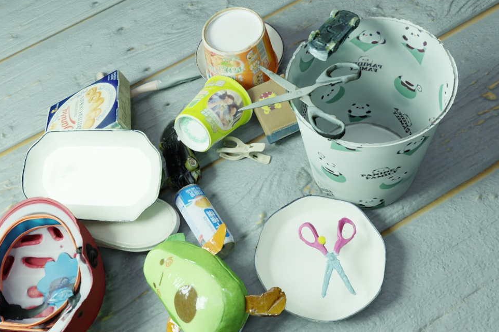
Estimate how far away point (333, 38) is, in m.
0.66
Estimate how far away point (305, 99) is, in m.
0.64
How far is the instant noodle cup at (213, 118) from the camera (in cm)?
88.4
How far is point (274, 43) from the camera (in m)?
1.00
